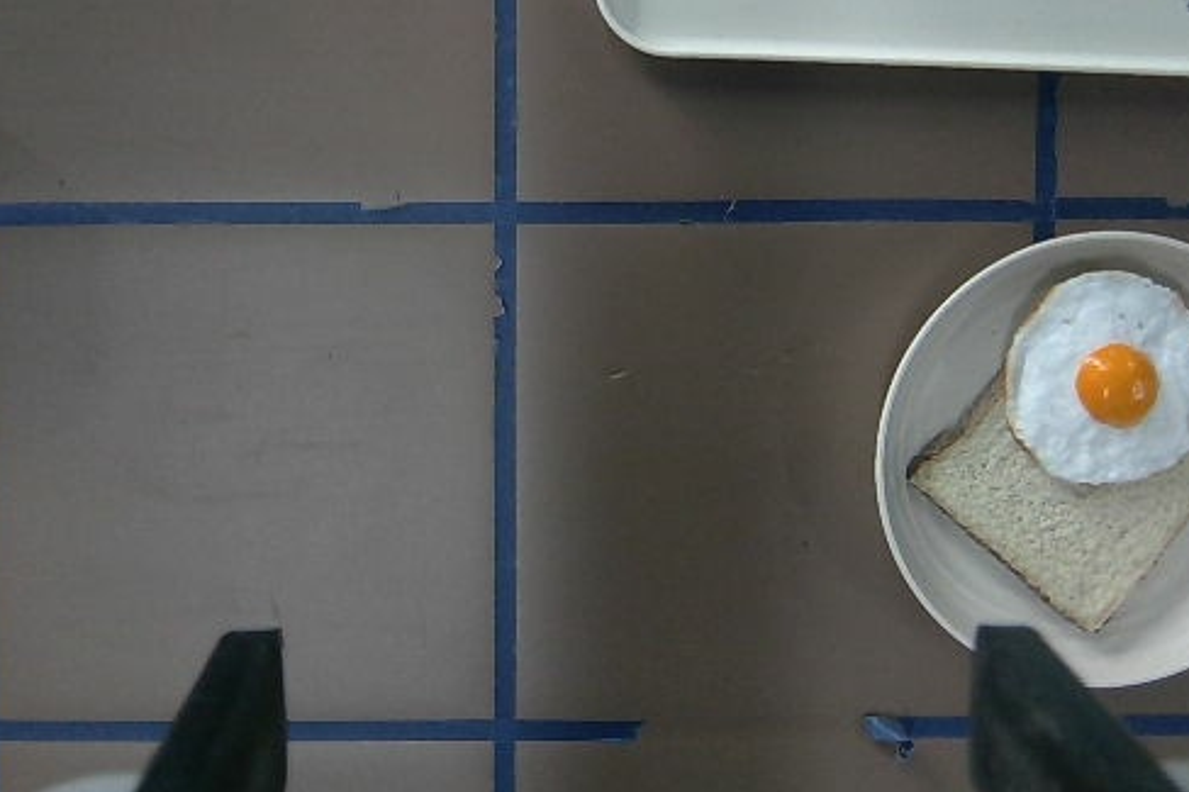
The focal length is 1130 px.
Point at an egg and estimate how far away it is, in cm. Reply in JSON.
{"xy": [1112, 364], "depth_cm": 47.9}
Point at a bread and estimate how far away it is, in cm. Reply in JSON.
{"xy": [1078, 542], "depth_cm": 49.5}
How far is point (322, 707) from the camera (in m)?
0.521
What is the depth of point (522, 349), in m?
0.510
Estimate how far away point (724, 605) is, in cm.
51.8
